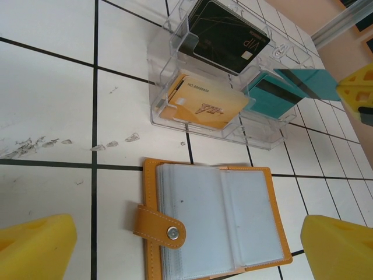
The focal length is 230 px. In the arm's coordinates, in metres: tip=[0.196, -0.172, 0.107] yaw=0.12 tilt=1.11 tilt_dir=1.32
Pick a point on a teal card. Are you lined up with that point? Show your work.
Teal card: pixel (306, 82)
Going straight down, the gripper lands at: (105, 245)
Error right in the image ≈ 0.167 m
Error up in the image ≈ 0.173 m
Image right, in the arm's axes = (cos(yaw), sin(yaw)) = (cos(0.12), sin(0.12)) = (0.993, 0.120)
Image up, in the arm's axes = (-sin(yaw), cos(yaw)) = (-0.120, 0.993)
Move = error right × image right + error up × image up = 0.167 × (0.993, 0.120) + 0.173 × (-0.120, 0.993) = (0.145, 0.192) m
Target = tip + move = (0.196, -0.172) + (0.145, 0.192) = (0.341, 0.020) m
Length of the move = √(0.145² + 0.192²) = 0.241 m
Lined up (within 0.02 m)? 0.241 ≥ 0.02, so no
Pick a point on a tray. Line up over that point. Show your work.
Tray: pixel (160, 107)
Going straight down, the gripper lands at: (105, 245)
Error right in the image ≈ 0.026 m
Error up in the image ≈ 0.123 m
Image right, in the arm's axes = (cos(yaw), sin(yaw)) = (cos(0.12), sin(0.12)) = (0.993, 0.120)
Image up, in the arm's axes = (-sin(yaw), cos(yaw)) = (-0.120, 0.993)
Move = error right × image right + error up × image up = 0.026 × (0.993, 0.120) + 0.123 × (-0.120, 0.993) = (0.011, 0.125) m
Target = tip + move = (0.196, -0.172) + (0.011, 0.125) = (0.207, -0.047) m
Length of the move = √(0.011² + 0.125²) = 0.125 m
Lined up to begin with (within 0.02 m)? 0.125 ≥ 0.02, so no
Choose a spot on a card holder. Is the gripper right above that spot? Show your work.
Card holder: pixel (215, 221)
Going straight down, the gripper lands at: (105, 245)
Error right in the image ≈ 0.095 m
Error up in the image ≈ 0.025 m
Image right, in the arm's axes = (cos(yaw), sin(yaw)) = (cos(0.12), sin(0.12)) = (0.993, 0.120)
Image up, in the arm's axes = (-sin(yaw), cos(yaw)) = (-0.120, 0.993)
Move = error right × image right + error up × image up = 0.095 × (0.993, 0.120) + 0.025 × (-0.120, 0.993) = (0.091, 0.036) m
Target = tip + move = (0.196, -0.172) + (0.091, 0.036) = (0.287, -0.136) m
Length of the move = √(0.091² + 0.036²) = 0.098 m
Lined up (within 0.02 m)? 0.098 ≥ 0.02, so no
